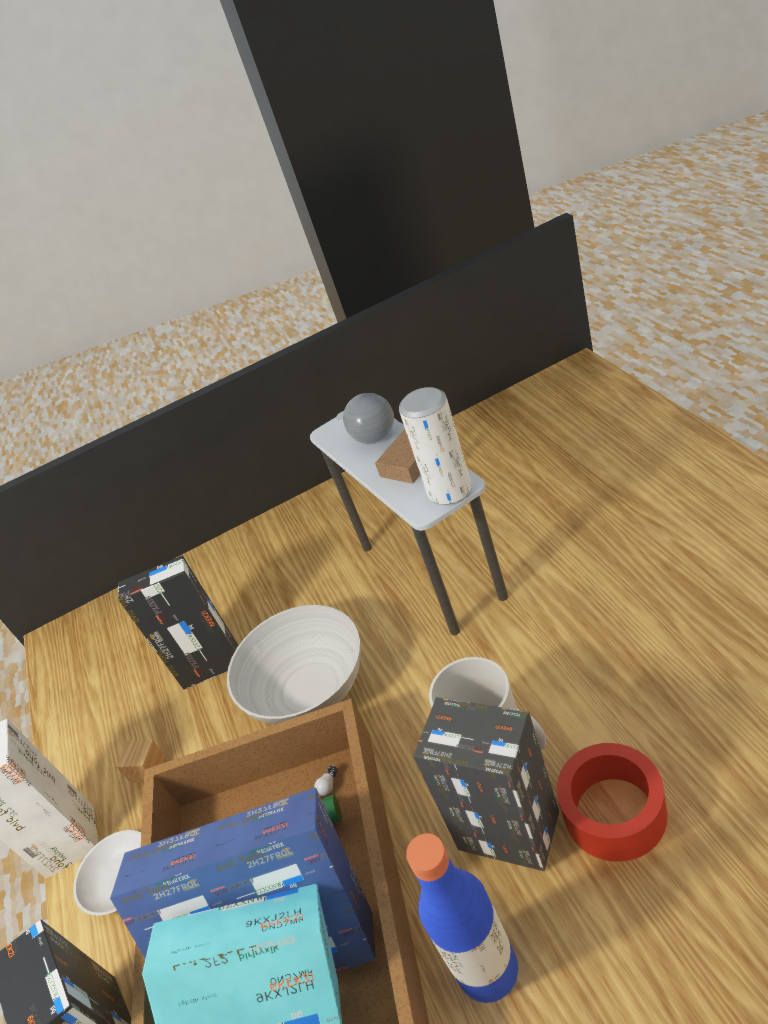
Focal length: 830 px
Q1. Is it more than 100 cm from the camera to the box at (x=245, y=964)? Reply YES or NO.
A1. NO

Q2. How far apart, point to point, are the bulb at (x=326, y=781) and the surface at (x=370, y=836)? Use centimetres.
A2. 14 cm

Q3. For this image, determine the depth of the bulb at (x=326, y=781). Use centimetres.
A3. 96 cm

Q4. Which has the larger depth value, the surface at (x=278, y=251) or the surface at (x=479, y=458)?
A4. the surface at (x=278, y=251)

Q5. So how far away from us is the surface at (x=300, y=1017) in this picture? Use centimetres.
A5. 71 cm

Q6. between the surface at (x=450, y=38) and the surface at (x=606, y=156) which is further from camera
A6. the surface at (x=606, y=156)

